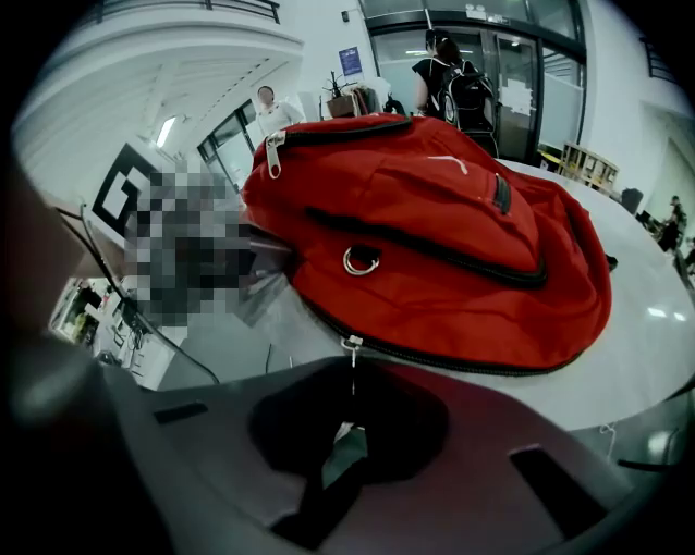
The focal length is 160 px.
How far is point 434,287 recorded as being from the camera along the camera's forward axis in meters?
0.117

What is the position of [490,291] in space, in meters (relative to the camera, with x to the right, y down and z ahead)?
(0.107, 0.010, 0.099)

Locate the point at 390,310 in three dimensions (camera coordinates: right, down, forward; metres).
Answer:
(0.033, 0.025, 0.121)

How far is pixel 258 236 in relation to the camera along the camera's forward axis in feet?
0.479

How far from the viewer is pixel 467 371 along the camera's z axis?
3.51 inches

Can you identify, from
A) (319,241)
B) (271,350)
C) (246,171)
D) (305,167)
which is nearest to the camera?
(305,167)

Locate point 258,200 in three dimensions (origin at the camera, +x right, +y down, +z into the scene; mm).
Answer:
(-110, -95, 180)

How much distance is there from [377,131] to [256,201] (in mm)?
163

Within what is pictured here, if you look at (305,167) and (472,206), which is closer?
(472,206)

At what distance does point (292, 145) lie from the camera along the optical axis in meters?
0.112

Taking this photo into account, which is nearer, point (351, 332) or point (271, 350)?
point (351, 332)

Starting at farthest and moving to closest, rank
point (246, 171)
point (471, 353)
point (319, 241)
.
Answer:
point (246, 171)
point (319, 241)
point (471, 353)

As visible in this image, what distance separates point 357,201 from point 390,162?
44 mm

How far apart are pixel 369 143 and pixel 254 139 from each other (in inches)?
154.91

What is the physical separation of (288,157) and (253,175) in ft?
0.210

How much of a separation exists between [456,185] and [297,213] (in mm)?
143

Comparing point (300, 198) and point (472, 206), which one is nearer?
point (472, 206)

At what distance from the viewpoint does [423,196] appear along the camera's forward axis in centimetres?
10.7

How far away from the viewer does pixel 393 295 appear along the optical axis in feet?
0.413

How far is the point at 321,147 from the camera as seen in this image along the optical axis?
0.119 m

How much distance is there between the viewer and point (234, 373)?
0.915 metres

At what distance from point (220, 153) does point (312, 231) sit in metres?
6.285

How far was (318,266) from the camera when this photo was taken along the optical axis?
0.155 m
